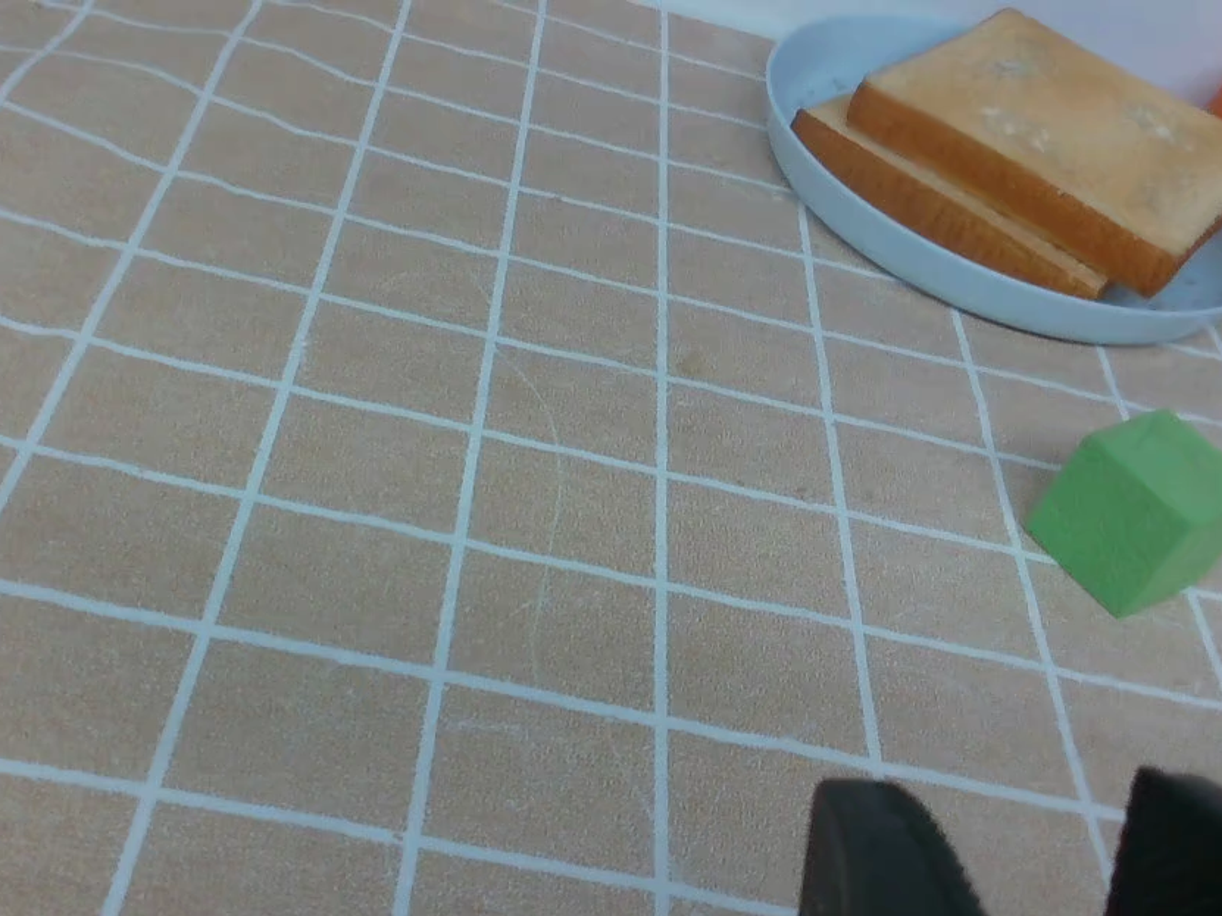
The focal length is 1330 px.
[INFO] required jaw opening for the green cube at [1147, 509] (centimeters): 4.6
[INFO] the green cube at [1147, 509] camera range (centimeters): 32.2
